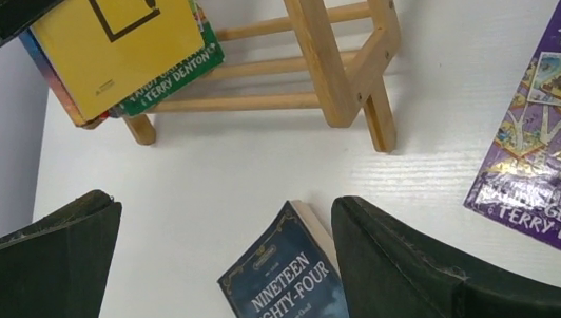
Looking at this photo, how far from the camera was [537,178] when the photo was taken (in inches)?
13.87

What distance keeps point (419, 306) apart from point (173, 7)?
418 millimetres

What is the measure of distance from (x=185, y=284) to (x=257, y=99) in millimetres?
275

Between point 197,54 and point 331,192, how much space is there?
0.212 metres

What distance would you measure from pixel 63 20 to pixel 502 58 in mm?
375

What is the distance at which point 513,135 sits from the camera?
366 millimetres

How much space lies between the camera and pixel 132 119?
1.951ft

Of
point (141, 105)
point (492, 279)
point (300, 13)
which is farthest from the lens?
point (141, 105)

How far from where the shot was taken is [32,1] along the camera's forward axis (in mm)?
343

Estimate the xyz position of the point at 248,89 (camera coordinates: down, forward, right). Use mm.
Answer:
(-83, 542, -40)

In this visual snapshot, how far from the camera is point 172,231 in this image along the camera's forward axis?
0.584m

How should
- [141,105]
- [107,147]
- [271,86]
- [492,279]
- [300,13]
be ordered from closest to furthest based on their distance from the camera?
[492,279] < [300,13] < [141,105] < [271,86] < [107,147]

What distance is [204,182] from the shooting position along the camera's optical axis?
0.564m

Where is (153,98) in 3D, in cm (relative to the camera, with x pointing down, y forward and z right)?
(-6.6, 48.8, -14.0)

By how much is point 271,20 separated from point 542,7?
0.789 ft

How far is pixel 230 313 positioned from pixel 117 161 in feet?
0.970

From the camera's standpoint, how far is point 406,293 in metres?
0.093

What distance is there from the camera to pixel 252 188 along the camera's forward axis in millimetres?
521

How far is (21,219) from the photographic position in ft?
2.718

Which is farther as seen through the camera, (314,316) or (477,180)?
(314,316)

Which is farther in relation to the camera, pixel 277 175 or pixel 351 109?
pixel 277 175

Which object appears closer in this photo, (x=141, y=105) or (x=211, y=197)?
(x=141, y=105)

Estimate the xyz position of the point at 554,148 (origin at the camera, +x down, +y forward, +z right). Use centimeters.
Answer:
(-0.8, 34.8, 19.5)
